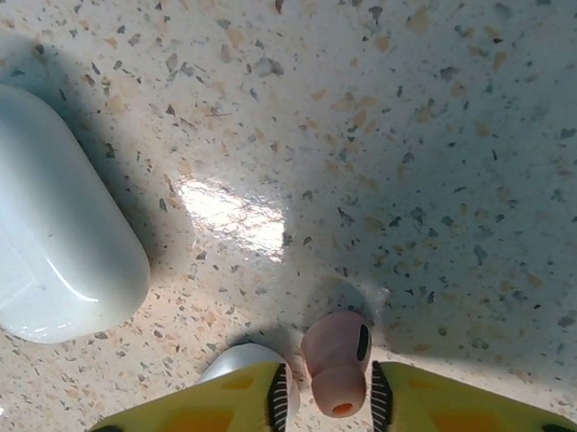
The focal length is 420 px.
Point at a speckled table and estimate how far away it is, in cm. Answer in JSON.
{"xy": [461, 125], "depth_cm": 7.8}
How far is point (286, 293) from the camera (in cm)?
10.2
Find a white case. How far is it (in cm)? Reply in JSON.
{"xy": [40, 222], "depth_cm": 8.7}
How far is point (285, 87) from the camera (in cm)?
8.2
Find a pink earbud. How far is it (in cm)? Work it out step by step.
Position in the image: (337, 364)
Opposite edges: (336, 311), (336, 417)
Span in pixels = 417 - 311 = 106 px
Physical span ≈ 2.3 cm
Distance = focal length · physical span / span in pixels = 420 · 2.3 / 106 = 9.1 cm
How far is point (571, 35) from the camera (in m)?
0.07
